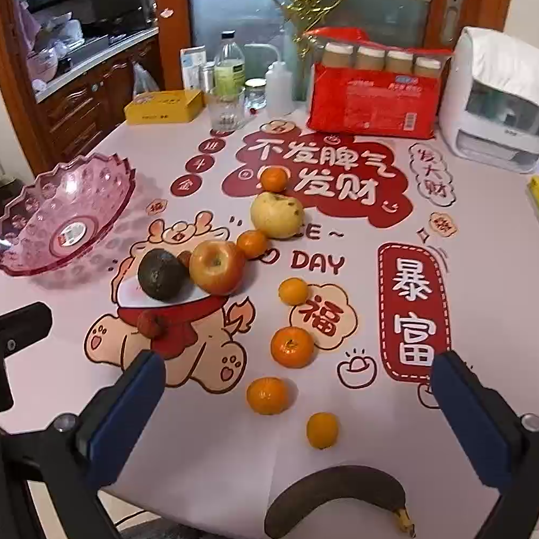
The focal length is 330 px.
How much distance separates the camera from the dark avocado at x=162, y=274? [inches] About 13.9 in.
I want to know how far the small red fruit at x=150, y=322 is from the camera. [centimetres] About 33.3 cm.
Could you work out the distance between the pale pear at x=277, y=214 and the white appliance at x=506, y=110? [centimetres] About 53.7 cm.
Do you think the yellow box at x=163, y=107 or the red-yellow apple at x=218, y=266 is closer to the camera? The red-yellow apple.
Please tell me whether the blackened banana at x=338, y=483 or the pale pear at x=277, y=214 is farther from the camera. The pale pear.
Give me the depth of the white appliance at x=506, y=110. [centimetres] About 52.9 cm.
